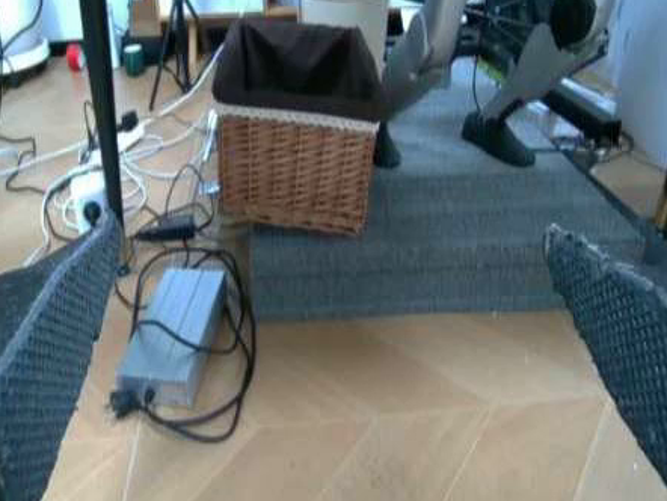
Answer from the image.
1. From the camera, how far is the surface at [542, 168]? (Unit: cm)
The surface at [542, 168] sits about 122.0 centimetres away.
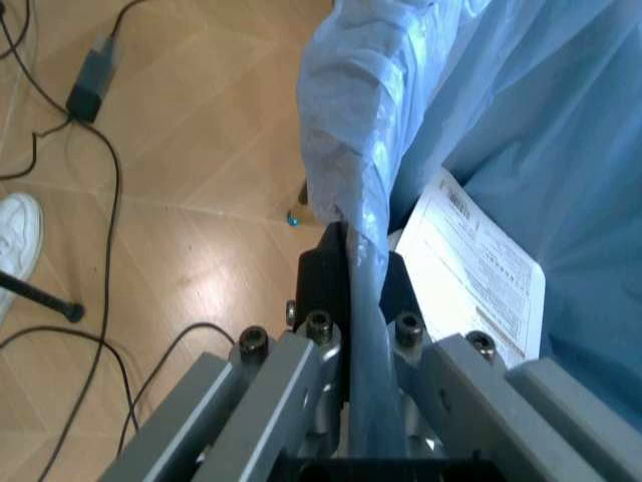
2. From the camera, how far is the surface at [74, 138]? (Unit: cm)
The surface at [74, 138] sits about 77.1 centimetres away.
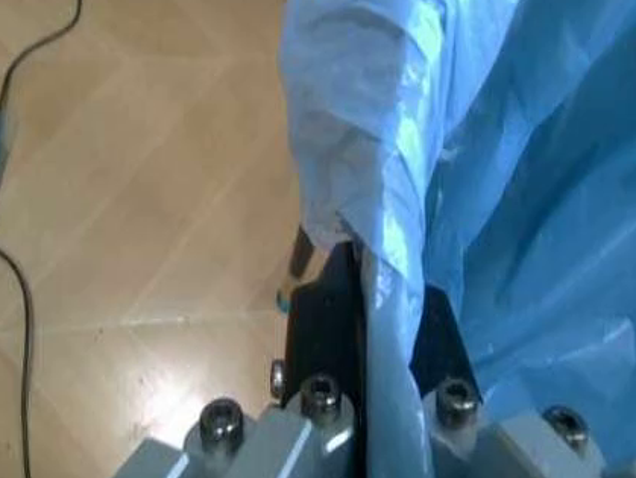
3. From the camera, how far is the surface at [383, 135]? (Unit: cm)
The surface at [383, 135] sits about 11.2 centimetres away.
